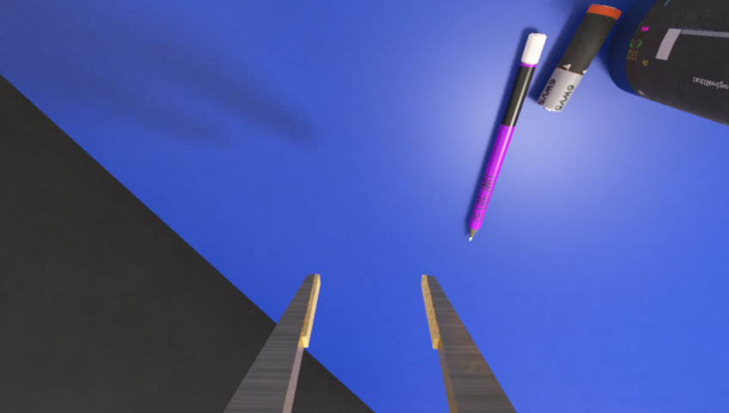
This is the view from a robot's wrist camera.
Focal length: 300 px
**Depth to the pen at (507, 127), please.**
Around 18.1 cm

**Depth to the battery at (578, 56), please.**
Around 15.4 cm

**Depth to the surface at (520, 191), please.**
Around 21.5 cm

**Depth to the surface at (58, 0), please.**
Around 15.8 cm

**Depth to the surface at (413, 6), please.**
Around 15.5 cm

